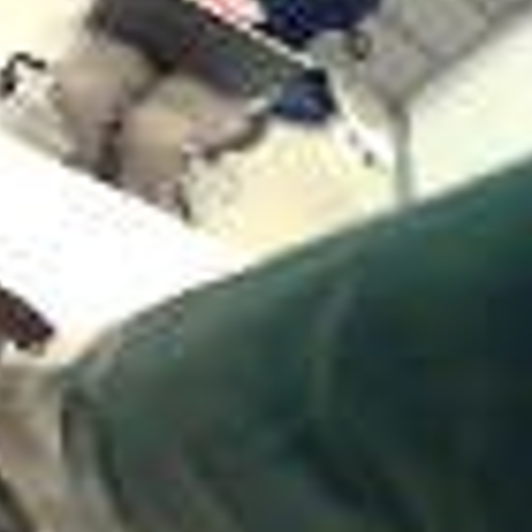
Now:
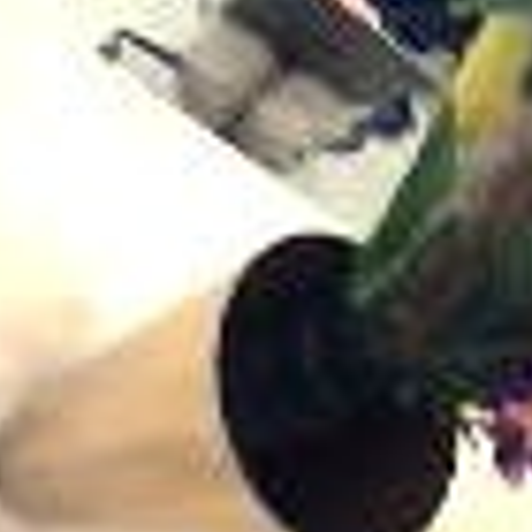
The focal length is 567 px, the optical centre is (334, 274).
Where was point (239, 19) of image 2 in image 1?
[105, 28]
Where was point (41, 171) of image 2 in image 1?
out of view
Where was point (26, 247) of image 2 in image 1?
out of view
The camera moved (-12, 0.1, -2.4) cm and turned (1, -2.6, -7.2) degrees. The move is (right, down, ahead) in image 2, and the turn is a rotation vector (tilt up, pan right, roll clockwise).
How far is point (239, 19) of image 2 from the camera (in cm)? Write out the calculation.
Same point in image 1: (105, 28)
Lens distortion: too large to triangulate
Depth ≈ 86.7 cm
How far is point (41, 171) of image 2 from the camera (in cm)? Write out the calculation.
Same point in image 1: out of view, so can't triangulate
Depth ≈ 39.8 cm
